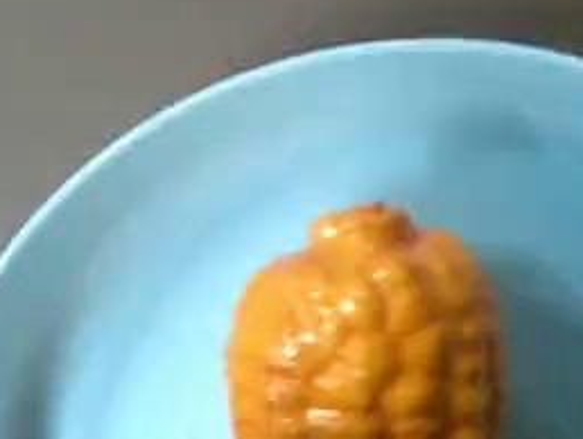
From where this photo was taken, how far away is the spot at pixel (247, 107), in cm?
16 centimetres.
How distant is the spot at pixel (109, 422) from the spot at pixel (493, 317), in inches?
3 inches or so.
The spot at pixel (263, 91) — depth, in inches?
About 6 inches.
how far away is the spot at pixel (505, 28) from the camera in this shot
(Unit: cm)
16 centimetres from the camera.
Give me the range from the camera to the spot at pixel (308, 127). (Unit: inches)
The spot at pixel (308, 127) sits about 6 inches away.
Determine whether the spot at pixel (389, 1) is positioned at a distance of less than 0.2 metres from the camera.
yes
